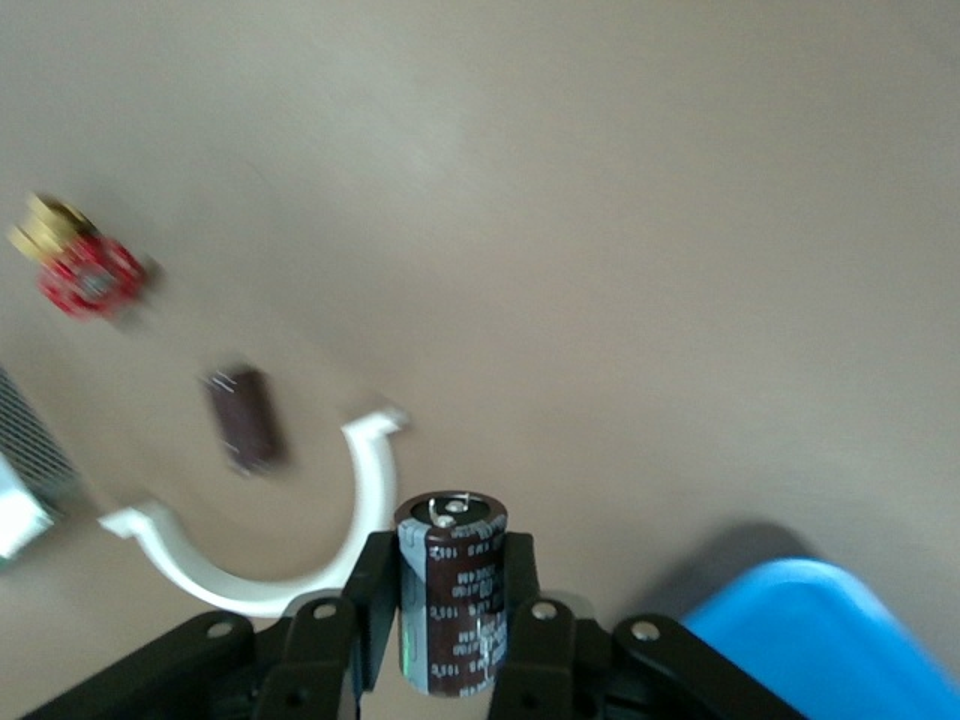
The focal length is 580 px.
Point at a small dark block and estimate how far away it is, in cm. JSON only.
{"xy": [243, 420], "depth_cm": 34.0}
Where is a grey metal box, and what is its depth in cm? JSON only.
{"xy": [23, 452], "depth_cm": 36.4}
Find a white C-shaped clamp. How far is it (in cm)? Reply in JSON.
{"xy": [258, 596], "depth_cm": 36.2}
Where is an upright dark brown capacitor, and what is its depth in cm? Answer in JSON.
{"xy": [452, 600], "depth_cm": 14.3}
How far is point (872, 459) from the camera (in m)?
0.320
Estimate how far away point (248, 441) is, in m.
0.341
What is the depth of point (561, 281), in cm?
33.0
